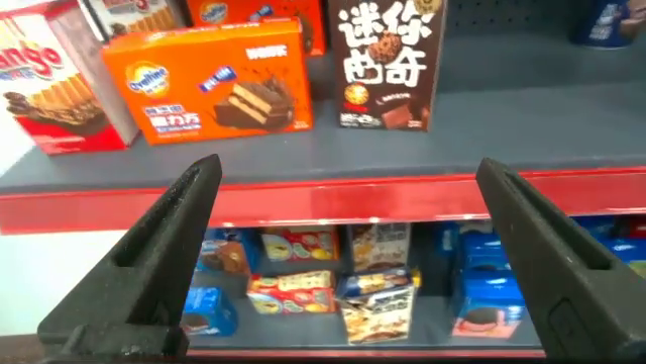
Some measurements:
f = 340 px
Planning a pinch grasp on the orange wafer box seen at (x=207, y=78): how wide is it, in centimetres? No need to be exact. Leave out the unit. 10
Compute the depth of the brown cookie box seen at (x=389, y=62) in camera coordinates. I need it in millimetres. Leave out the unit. 282
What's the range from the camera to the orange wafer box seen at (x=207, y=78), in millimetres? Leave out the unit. 301
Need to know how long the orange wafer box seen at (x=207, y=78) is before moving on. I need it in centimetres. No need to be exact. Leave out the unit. 18
